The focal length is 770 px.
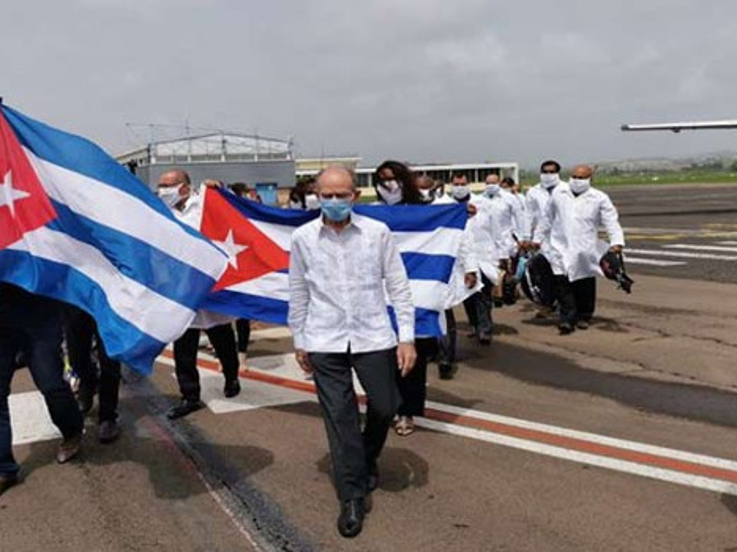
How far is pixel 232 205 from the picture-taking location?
664cm

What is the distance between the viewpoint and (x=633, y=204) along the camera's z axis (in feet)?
143

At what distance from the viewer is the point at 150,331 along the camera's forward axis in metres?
4.37

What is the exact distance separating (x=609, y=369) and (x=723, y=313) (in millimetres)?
3665

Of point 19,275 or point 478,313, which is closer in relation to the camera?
point 19,275

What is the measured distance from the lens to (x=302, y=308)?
163 inches

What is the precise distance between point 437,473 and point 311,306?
56.0 inches

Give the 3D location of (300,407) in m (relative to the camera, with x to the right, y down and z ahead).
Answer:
(-0.55, 1.07, 6.20)

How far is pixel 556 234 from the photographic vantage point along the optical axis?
943cm

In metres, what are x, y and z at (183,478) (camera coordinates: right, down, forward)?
(-1.14, 1.26, 4.70)

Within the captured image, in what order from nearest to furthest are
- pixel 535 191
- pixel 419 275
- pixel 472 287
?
pixel 419 275
pixel 472 287
pixel 535 191

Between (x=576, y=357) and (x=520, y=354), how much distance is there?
0.56m

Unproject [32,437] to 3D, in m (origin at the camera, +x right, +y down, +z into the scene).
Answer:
(-2.50, 1.20, 5.58)

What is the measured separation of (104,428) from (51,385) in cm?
90

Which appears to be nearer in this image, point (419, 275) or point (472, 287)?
point (419, 275)

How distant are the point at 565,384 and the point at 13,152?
484cm

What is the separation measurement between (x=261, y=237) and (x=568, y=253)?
4.17 meters

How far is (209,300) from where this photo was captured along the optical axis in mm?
6308

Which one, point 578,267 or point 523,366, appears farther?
point 578,267

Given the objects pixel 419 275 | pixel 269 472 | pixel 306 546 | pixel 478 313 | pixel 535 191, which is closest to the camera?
pixel 306 546

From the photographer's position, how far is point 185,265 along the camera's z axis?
464 cm

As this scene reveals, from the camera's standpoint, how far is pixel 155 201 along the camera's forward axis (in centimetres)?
478

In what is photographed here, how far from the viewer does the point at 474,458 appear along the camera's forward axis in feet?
16.3
